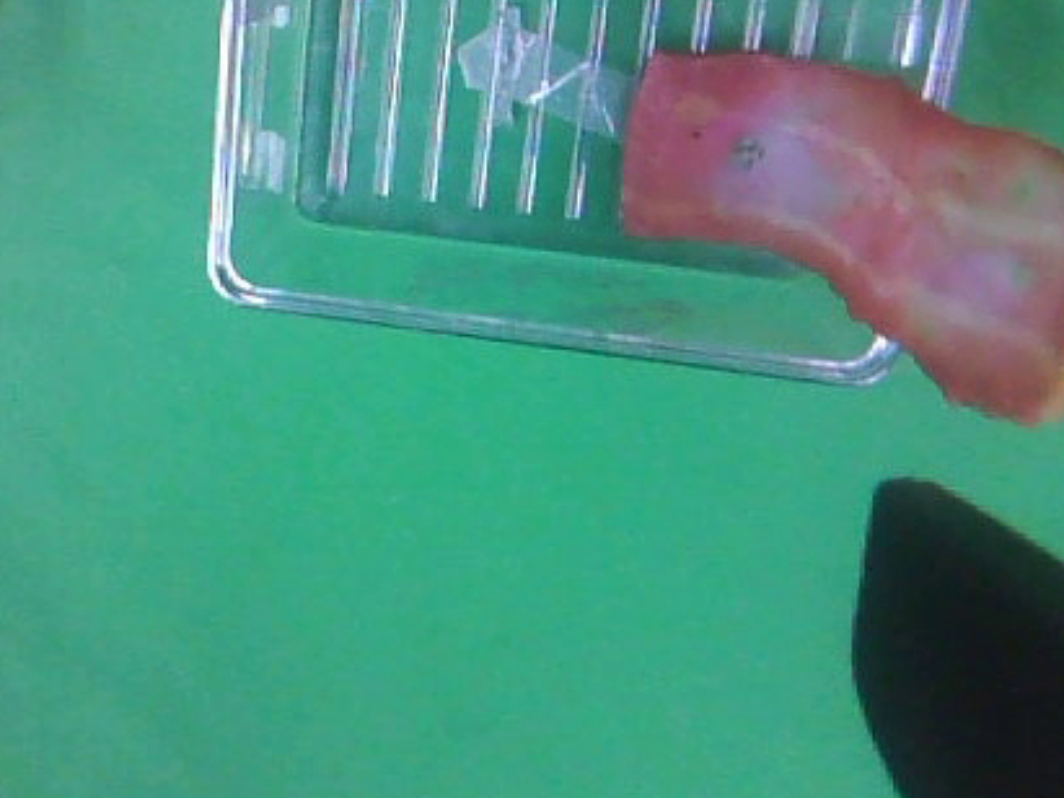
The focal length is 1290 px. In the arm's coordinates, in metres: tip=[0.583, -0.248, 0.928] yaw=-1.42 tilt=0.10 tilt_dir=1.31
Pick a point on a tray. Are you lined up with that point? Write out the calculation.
Tray: pixel (423, 104)
Spot straight below the gripper: (453, 134)
Offset right in the image ≈ -0.007 m
Offset up in the image ≈ 0.006 m
Image right, in the arm's axes = (cos(yaw), sin(yaw)) = (cos(-1.42), sin(-1.42)) = (0.150, -0.989)
Image up, in the arm's axes = (-sin(yaw), cos(yaw)) = (0.989, 0.150)
Move = offset right * image right + offset up * image up = -0.007 * (0.150, -0.989) + 0.006 * (0.989, 0.150) = (0.005, 0.008) m
New position = tip + move = (0.583, -0.248) + (0.005, 0.008) = (0.588, -0.240) m
Distance to move = sqrt(0.005^2 + 0.008^2) = 0.009 m
Lined up (within 0.02 m)? 0.009 < 0.02, so yes
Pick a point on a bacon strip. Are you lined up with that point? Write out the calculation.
Bacon strip: pixel (956, 231)
Spot straight below the gripper: (453, 134)
Offset right in the image ≈ 0.086 m
Offset up in the image ≈ 0.003 m
Image right, in the arm's axes = (cos(yaw), sin(yaw)) = (cos(-1.42), sin(-1.42)) = (0.150, -0.989)
Image up, in the arm's axes = (-sin(yaw), cos(yaw)) = (0.989, 0.150)
Move = offset right * image right + offset up * image up = 0.086 * (0.150, -0.989) + 0.003 * (0.989, 0.150) = (0.016, -0.085) m
New position = tip + move = (0.583, -0.248) + (0.016, -0.085) = (0.599, -0.333) m
Distance to move = sqrt(0.016^2 + (-0.085)^2) = 0.086 m
Lined up (within 0.02 m)? 0.086 >= 0.02, so no
